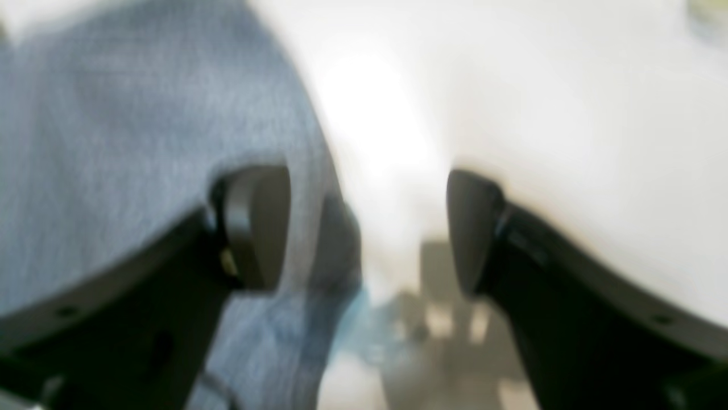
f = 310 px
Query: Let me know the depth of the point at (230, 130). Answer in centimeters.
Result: roughly 18.7 cm
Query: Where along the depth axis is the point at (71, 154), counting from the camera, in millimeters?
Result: roughly 203 mm
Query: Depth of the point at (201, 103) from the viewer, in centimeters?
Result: roughly 18.8 cm
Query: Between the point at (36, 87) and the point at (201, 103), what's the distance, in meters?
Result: roughly 0.122 m
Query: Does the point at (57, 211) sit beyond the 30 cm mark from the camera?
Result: no
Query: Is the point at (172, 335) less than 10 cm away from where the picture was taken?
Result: yes
